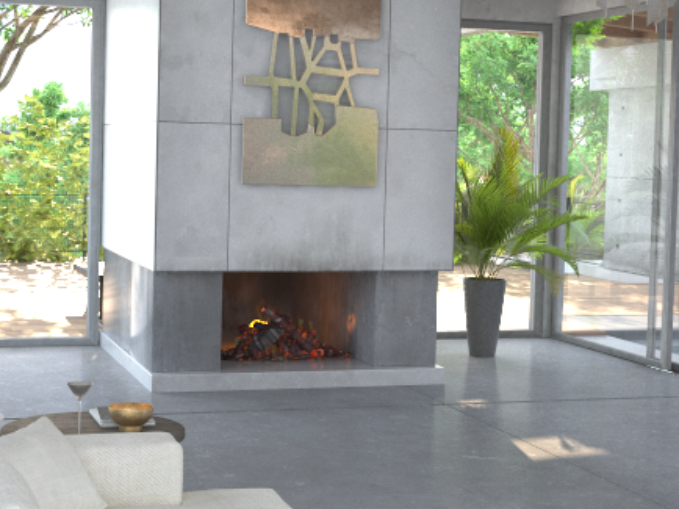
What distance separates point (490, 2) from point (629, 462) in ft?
17.8

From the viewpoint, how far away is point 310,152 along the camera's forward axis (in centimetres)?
896

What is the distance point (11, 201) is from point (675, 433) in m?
5.27

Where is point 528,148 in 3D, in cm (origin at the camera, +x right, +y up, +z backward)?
(161, 91, -1186)

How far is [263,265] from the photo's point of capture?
8955 mm

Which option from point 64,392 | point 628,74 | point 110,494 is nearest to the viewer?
point 110,494

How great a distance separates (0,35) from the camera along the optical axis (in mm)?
10382

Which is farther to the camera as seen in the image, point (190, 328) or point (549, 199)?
point (549, 199)

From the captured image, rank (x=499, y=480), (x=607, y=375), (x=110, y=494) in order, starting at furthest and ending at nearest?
(x=607, y=375) → (x=499, y=480) → (x=110, y=494)

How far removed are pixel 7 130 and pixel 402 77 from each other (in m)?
3.22

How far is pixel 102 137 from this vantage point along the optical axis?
10696mm

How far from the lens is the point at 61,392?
343 inches

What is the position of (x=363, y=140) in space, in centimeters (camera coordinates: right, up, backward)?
(16, 75, -906)

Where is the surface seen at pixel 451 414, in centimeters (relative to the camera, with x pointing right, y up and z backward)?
(67, -95, -836)

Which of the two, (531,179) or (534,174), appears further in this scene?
(534,174)

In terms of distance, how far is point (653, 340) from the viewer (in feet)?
34.3

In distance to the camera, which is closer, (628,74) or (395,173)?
(395,173)

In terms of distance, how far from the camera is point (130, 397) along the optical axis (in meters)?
8.62

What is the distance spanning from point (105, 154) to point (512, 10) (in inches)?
144

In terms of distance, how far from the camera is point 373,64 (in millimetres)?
9084

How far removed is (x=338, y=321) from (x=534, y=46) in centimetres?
329

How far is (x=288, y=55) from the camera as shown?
349 inches

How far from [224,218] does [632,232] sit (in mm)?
3531
